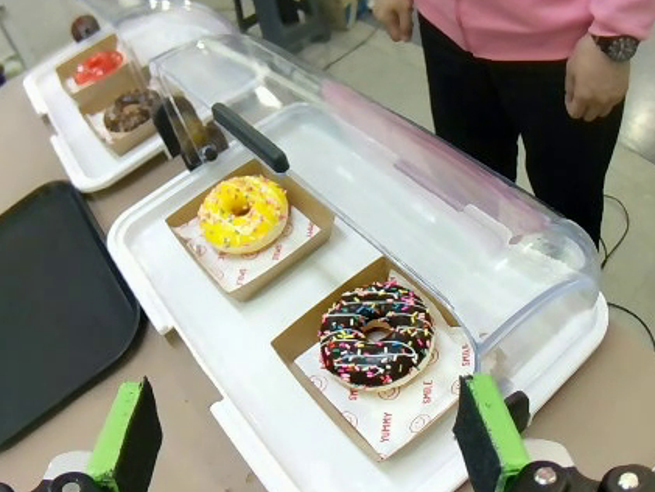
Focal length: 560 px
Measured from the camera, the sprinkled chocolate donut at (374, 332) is four hundred forty-five millimetres away.
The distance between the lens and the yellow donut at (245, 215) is five hundred seventy-nine millimetres.
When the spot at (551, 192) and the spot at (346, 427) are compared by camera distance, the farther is the spot at (551, 192).
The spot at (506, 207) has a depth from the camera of three hundred seventy-seven millimetres.
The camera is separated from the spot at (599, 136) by eight hundred forty-three millimetres.
